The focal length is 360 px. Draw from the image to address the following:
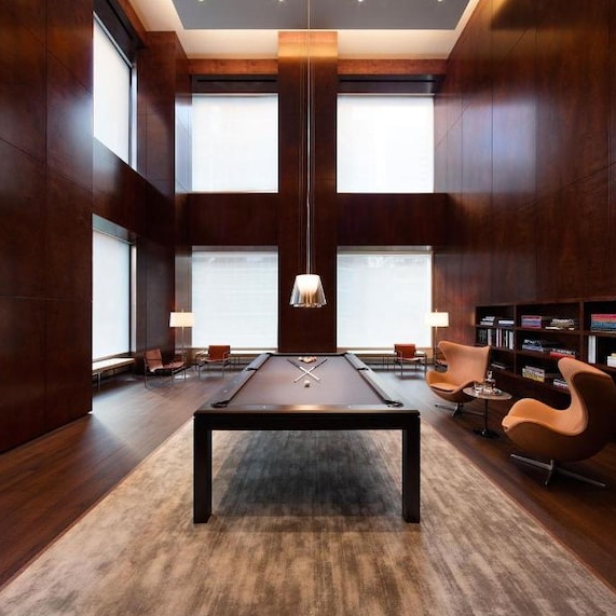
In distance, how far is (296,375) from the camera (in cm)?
380

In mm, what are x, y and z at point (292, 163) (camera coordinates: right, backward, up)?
(-319, -7536, 3058)

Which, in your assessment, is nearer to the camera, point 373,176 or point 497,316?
point 497,316

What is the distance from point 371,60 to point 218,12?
12.0 ft

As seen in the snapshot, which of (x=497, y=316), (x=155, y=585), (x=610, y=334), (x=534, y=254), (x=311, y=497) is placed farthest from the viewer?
(x=497, y=316)

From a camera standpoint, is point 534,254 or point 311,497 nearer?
point 311,497

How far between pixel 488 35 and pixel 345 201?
12.5ft

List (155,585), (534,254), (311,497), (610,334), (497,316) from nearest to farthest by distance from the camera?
1. (155,585)
2. (311,497)
3. (610,334)
4. (534,254)
5. (497,316)

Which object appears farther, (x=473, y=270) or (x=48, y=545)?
(x=473, y=270)

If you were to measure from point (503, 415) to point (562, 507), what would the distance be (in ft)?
7.57

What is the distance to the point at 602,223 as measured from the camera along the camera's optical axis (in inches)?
151

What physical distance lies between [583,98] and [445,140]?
4.12m

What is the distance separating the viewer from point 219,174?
28.2 ft

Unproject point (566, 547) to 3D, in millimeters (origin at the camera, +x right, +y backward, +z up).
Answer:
(1532, -2157, -1414)

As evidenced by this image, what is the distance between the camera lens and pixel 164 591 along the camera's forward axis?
181cm

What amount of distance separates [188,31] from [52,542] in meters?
8.77

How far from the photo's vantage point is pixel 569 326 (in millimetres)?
4306

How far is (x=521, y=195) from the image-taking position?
5234mm

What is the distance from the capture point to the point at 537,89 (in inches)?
189

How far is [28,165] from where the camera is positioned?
12.3ft

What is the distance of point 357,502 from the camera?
8.70 feet

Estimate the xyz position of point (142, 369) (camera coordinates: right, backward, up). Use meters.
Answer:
(-3.43, -7.50, -1.27)

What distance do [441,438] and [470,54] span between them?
23.1 feet
